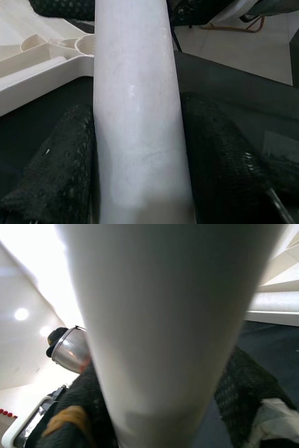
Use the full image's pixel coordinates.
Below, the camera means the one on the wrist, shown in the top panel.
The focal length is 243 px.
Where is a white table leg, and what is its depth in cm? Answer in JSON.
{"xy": [134, 101], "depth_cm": 8.1}
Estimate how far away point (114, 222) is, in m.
0.072
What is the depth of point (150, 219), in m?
0.069
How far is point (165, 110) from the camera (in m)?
0.082
